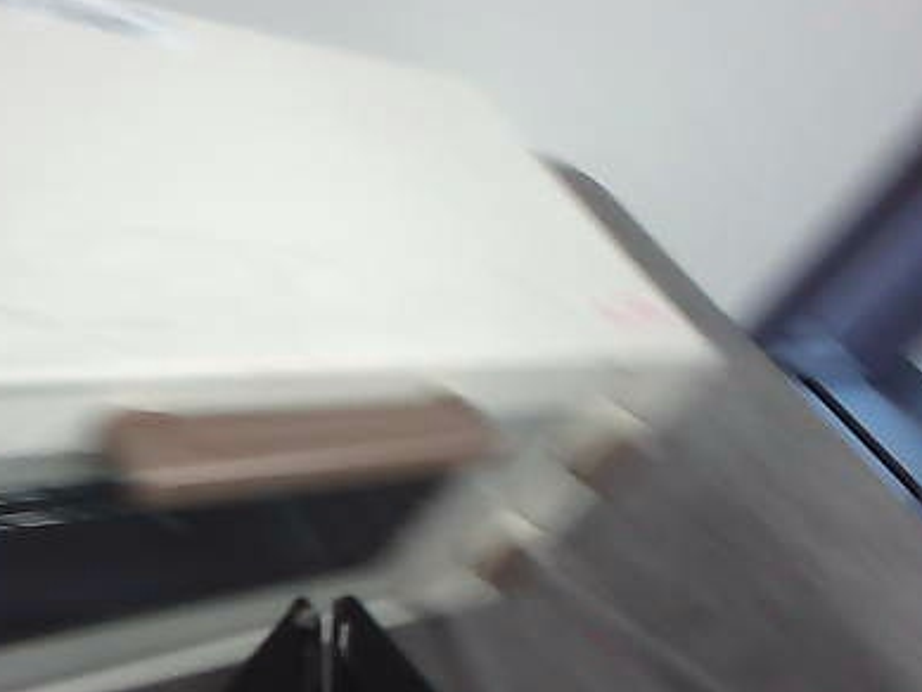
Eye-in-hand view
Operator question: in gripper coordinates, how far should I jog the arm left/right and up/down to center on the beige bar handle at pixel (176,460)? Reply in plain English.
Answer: It's 39 millimeters left and 44 millimeters down.
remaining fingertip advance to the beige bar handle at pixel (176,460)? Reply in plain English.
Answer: Close to 140 millimeters.
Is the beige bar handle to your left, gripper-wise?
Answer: Yes.
